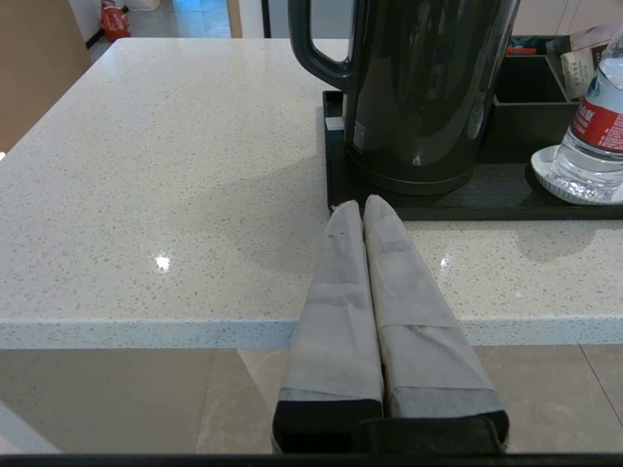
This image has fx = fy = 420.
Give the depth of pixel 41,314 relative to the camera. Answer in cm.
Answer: 32.2
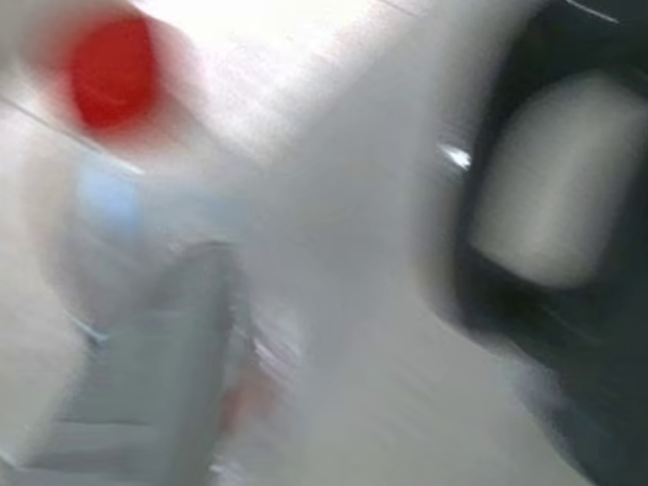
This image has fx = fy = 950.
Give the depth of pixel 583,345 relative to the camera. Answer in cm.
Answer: 33.4
